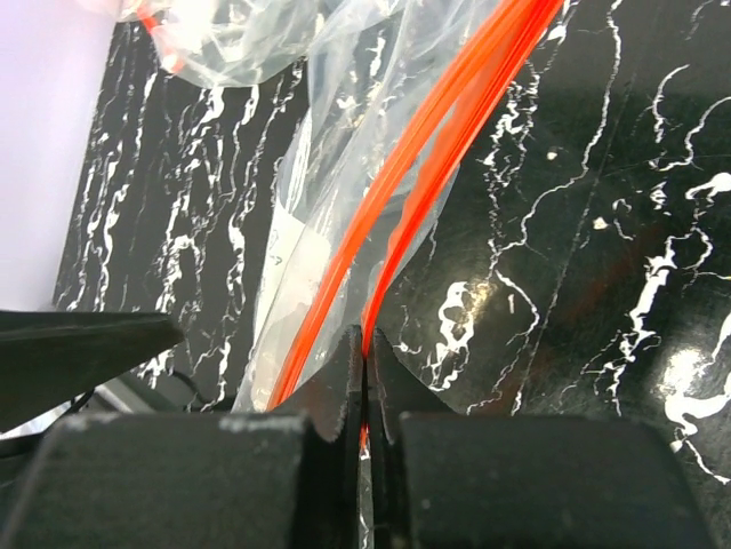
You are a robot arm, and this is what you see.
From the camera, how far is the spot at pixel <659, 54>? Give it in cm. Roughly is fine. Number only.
23
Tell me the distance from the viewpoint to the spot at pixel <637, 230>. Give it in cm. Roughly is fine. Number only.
23
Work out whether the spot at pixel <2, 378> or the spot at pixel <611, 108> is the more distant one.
spot at pixel <611, 108>
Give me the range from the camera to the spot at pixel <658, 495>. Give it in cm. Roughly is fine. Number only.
3
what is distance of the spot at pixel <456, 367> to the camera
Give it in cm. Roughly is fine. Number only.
28
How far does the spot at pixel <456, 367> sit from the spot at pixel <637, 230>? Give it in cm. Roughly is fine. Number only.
13
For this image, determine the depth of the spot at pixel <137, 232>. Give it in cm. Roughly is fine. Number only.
49
